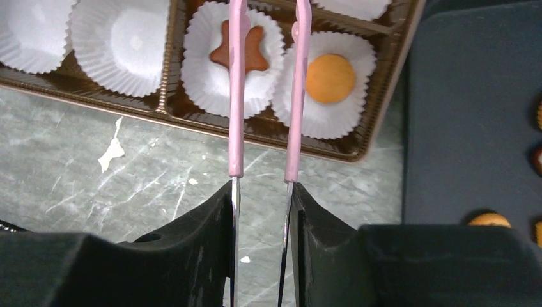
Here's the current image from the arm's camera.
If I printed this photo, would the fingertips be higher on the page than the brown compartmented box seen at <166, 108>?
No
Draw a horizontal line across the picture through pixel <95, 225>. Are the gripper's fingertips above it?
Yes
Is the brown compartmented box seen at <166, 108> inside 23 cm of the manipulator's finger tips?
Yes
